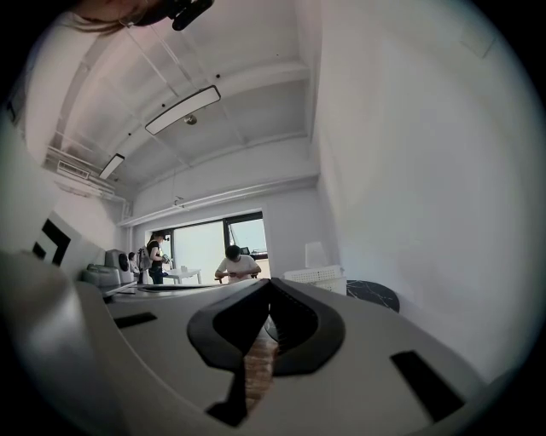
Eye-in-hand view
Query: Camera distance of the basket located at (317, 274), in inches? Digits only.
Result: 30.8
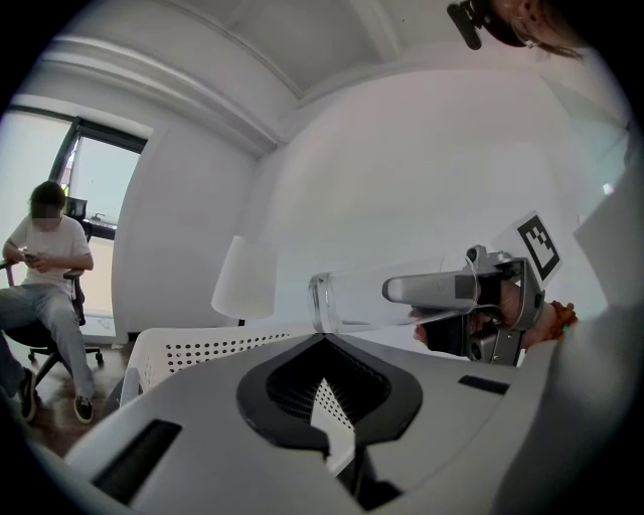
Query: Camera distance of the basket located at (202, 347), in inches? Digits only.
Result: 7.6
